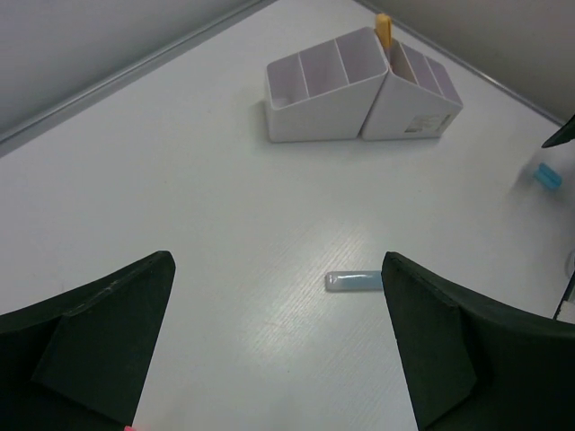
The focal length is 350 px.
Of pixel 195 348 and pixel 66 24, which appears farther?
pixel 66 24

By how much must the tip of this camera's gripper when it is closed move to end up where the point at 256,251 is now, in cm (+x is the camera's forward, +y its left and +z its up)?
(30.2, 3.7, -2.5)

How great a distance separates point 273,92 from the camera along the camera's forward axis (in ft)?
1.635

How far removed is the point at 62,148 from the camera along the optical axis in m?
0.487

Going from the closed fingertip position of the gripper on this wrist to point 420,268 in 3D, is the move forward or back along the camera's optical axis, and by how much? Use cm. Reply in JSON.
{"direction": "back", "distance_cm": 3.1}

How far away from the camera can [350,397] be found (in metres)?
0.387

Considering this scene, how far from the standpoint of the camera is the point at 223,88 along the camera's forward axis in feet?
1.882

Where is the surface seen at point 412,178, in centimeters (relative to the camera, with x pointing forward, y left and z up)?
(53.6, -18.8, 6.4)

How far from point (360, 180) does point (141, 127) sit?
33.6 centimetres

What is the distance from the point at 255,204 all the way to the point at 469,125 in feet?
1.326

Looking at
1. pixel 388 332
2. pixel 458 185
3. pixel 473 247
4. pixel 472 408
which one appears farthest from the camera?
pixel 458 185

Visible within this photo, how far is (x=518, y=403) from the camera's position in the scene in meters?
0.064

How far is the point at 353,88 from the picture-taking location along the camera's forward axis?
0.454m

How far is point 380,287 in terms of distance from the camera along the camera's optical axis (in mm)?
448

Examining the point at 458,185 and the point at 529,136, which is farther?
the point at 529,136

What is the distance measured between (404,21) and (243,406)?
2.682 feet

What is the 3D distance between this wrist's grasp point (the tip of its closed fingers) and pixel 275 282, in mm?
294

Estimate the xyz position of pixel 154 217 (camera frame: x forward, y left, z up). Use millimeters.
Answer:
(456, 177, 3)

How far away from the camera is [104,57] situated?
1.860 ft

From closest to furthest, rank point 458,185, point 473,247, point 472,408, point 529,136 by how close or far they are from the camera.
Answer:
point 472,408 → point 473,247 → point 458,185 → point 529,136

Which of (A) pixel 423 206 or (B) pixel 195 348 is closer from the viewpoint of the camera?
(B) pixel 195 348

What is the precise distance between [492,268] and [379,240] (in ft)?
0.534

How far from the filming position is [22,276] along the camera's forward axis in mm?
402

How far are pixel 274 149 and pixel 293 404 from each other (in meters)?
0.343

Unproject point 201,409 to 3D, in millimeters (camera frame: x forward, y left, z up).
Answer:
(364, 92, -199)

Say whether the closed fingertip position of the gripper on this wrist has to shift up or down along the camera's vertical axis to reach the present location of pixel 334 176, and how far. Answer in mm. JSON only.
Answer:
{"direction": "up", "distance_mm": 81}

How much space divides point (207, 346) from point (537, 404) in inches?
14.79
